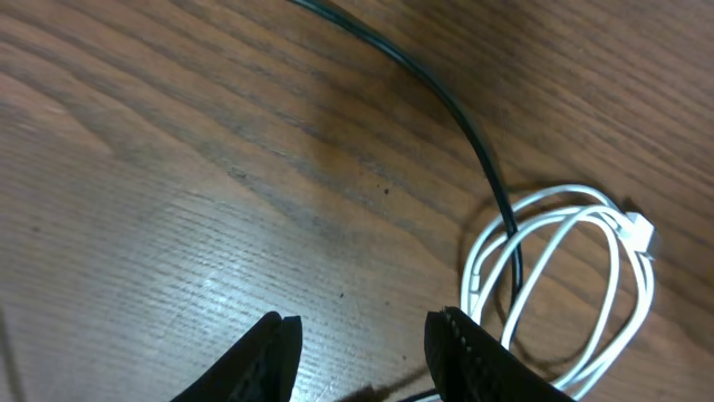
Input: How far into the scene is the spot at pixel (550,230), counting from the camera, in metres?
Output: 0.170m
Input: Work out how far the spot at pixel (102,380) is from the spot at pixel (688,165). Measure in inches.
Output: 11.4in
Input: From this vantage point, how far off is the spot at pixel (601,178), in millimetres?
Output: 168mm
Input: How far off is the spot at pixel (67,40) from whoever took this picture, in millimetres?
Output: 138mm
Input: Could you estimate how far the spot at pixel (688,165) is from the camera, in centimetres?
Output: 17.2cm
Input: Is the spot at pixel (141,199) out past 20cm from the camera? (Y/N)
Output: N
